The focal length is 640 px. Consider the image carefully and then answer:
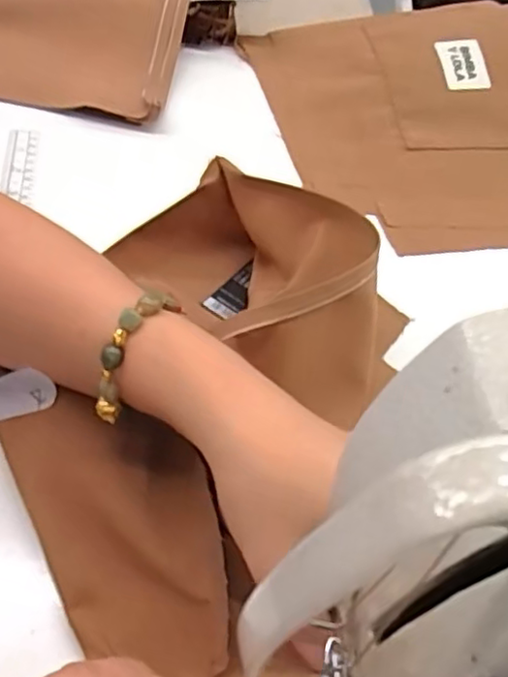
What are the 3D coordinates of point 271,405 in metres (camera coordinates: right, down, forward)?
(0.008, 0.029, 0.275)

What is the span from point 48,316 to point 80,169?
0.294 m

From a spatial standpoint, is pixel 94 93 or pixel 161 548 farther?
pixel 94 93

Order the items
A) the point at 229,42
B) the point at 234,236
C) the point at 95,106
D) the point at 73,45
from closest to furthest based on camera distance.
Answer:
the point at 234,236, the point at 95,106, the point at 73,45, the point at 229,42

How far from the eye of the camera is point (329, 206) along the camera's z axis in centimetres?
39.4

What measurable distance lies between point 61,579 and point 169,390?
0.099 m

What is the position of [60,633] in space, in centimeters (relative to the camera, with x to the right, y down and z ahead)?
(-8.6, 13.1, 27.6)

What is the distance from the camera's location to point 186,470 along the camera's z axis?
32.5cm

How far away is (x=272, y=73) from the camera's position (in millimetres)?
605

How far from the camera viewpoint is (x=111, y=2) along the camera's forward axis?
23.86 inches

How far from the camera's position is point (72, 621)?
0.905ft

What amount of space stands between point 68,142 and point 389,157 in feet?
0.887

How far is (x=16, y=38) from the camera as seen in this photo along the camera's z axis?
0.563 meters

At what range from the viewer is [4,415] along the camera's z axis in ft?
1.077

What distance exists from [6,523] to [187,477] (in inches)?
3.56

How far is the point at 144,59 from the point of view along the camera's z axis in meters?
0.557

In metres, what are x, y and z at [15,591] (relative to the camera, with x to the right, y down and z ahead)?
(-0.110, 0.116, 0.287)

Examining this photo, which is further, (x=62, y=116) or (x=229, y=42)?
(x=229, y=42)

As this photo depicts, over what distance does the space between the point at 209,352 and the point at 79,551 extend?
0.356ft

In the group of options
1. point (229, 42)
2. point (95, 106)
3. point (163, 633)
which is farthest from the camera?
point (229, 42)

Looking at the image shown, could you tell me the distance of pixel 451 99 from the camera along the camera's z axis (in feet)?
1.908

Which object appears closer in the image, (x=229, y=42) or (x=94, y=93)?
(x=94, y=93)

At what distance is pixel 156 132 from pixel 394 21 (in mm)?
288
